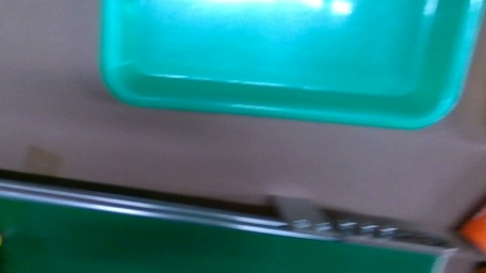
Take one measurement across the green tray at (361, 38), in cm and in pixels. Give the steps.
True size ≈ 25.3 cm
Edges: (103, 25), (479, 25)
Size in pixels = 479 - 103 = 376 px
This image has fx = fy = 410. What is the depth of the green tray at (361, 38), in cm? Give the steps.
Depth = focal length * true size / size in pixels = 410 * 25.3 / 376 = 27.6 cm
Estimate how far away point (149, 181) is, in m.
0.340
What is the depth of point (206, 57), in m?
0.308
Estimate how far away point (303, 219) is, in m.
0.295
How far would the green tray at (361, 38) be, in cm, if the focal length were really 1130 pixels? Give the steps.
Depth = focal length * true size / size in pixels = 1130 * 25.3 / 376 = 76.0 cm
